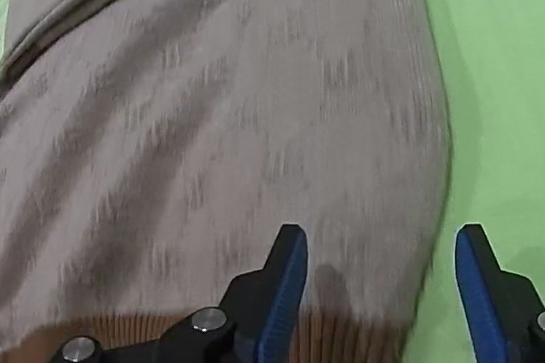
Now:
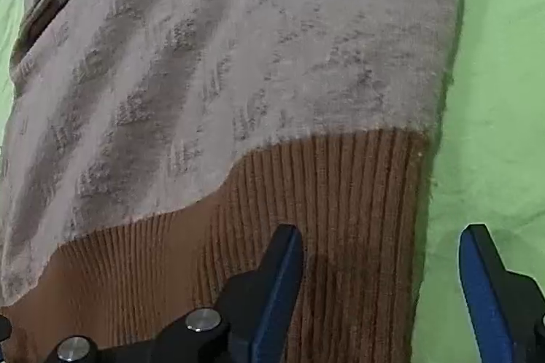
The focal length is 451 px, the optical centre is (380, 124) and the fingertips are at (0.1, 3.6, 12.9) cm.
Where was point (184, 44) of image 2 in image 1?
[165, 143]
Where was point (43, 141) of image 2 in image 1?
[23, 207]
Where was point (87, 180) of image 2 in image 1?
[69, 270]
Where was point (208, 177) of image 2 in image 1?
[192, 290]
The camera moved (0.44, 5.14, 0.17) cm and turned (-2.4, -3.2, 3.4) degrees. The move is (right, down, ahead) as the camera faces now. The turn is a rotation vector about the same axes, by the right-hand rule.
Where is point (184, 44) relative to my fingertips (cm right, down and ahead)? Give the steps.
Match in image 1: (165, 143)
Lens distortion: too large to triangulate
Depth by eye ≈ 22.0 cm
Right of the camera ≈ -10.4 cm
Down from the camera ≈ -4.2 cm
From the fingertips = (right, down, depth) - fingertips = (-10.4, -4.2, 22.0) - (0.1, 3.6, 12.9) = (-10.5, -7.8, 9.1) cm
If I closed now, would that point be between the fingertips? no
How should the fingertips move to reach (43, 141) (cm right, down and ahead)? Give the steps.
Match in image 1: (23, 207)
Lens distortion: too large to triangulate
Depth by eye ≈ 25.0 cm
Right of the camera ≈ -23.6 cm
Down from the camera ≈ 1.2 cm
From the fingertips = (right, down, depth) - fingertips = (-23.6, 1.2, 25.0) - (0.1, 3.6, 12.9) = (-23.7, -2.4, 12.1) cm
If I closed now, would that point be between the fingertips? no
